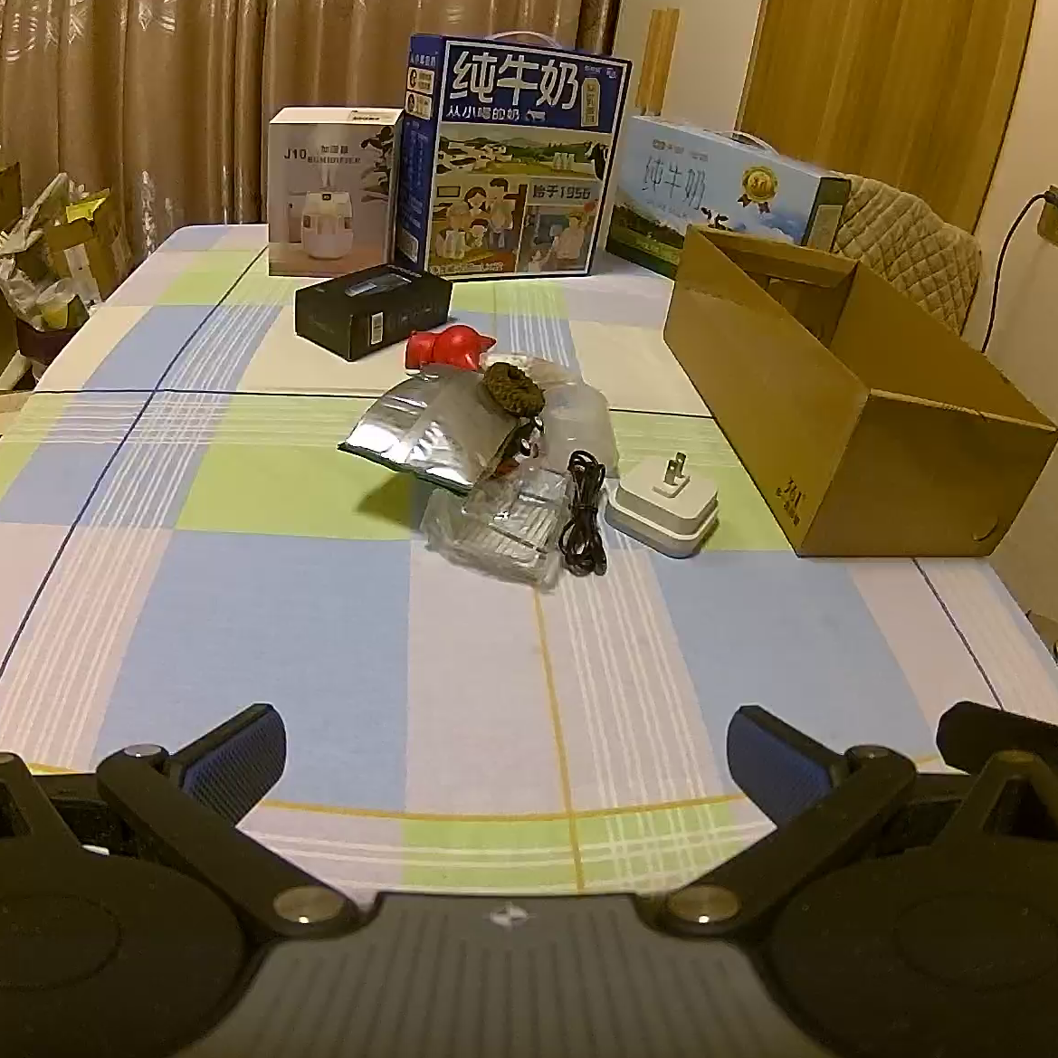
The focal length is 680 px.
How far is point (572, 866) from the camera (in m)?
0.262
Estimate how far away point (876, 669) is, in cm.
36.6
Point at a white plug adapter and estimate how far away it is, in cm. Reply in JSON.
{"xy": [664, 509], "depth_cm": 41.2}
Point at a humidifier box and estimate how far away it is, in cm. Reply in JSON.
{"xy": [332, 192], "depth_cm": 62.8}
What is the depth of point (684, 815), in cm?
28.5
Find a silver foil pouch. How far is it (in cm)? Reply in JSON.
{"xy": [427, 432], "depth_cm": 39.9}
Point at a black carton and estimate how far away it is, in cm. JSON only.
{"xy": [373, 307], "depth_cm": 55.2}
